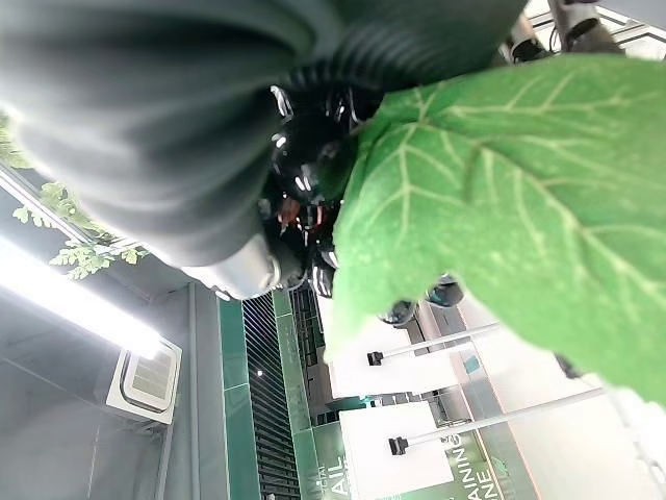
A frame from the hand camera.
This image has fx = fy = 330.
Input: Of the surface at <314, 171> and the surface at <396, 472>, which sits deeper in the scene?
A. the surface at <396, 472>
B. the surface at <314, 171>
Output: A
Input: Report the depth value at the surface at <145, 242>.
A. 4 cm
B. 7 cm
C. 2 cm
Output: B
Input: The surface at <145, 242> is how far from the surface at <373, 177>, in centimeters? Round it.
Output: 5 cm
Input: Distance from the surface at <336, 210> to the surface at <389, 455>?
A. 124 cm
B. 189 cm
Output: A
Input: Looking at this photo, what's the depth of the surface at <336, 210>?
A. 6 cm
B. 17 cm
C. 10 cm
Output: C
